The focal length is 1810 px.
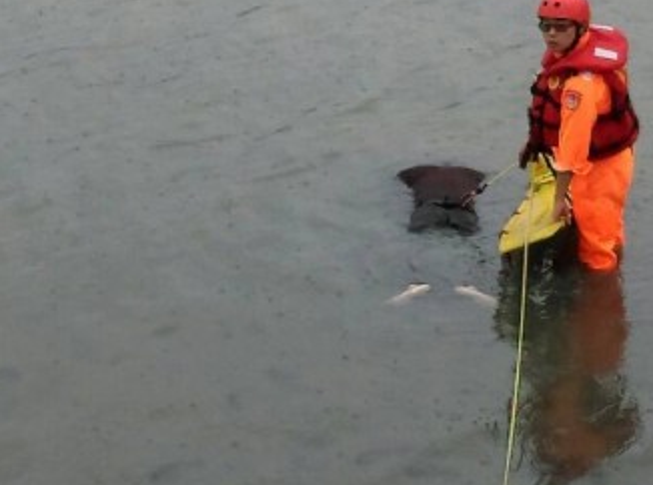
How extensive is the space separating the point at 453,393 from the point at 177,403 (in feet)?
4.43

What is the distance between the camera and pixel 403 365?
29.8ft

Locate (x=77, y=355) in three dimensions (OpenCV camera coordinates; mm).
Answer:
(-1271, 576, 9277)

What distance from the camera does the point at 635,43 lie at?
1226 cm

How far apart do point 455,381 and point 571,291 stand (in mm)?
990

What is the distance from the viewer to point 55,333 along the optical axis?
9.47 m

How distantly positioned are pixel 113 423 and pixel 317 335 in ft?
3.97

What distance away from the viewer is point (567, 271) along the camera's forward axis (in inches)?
380

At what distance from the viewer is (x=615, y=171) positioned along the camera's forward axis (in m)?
9.16

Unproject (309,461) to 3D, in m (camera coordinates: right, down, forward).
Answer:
(-0.08, 1.01, 8.37)

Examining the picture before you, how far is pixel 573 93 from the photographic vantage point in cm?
874

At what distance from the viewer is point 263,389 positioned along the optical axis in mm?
8924

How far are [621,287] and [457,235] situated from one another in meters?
1.04

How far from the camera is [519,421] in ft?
28.4

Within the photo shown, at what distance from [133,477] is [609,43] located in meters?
3.11

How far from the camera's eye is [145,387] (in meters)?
9.00

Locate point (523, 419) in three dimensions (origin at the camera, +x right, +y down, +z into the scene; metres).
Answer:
(0.95, 0.85, 8.67)
